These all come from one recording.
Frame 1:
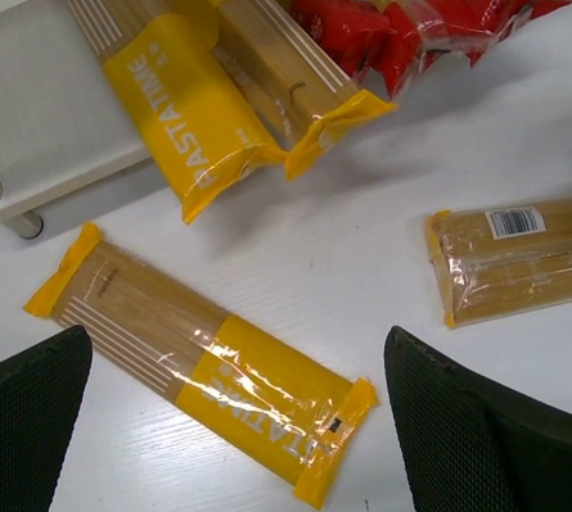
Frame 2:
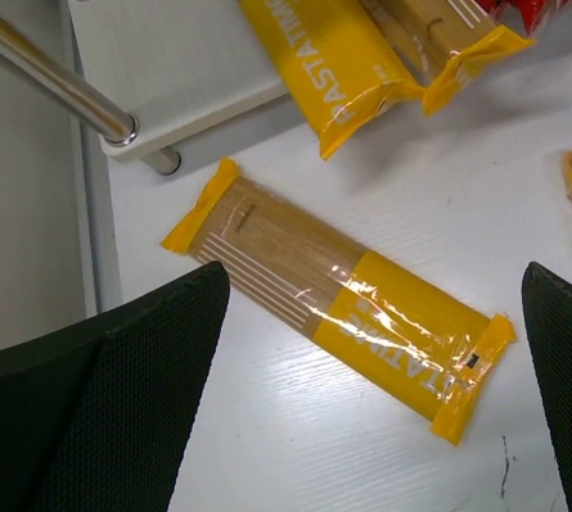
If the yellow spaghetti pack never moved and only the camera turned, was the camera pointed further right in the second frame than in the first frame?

no

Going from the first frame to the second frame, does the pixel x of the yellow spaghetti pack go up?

yes

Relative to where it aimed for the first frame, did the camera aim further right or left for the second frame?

left

